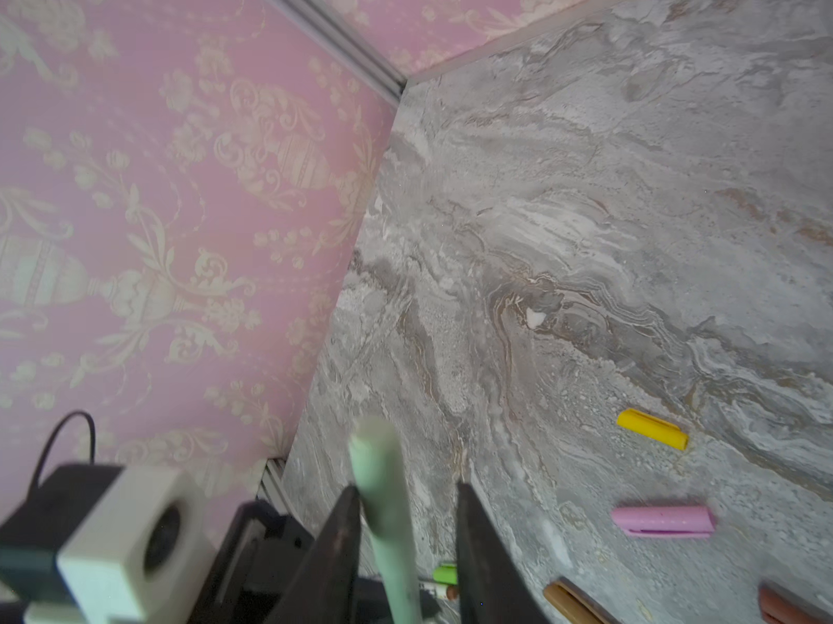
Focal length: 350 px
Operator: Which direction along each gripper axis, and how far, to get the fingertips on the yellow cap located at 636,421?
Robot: Right 17.1 cm, down 9.9 cm, forward 12.9 cm.
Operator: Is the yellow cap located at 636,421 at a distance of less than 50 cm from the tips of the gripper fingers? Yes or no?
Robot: Yes.
